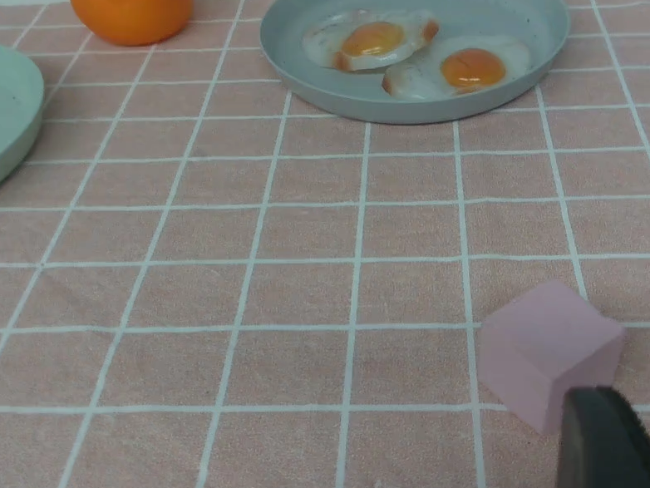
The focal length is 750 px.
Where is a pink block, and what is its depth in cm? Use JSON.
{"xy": [548, 342], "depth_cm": 25.2}
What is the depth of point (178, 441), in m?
0.27
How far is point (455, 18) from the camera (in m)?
0.49
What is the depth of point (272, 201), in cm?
36.9
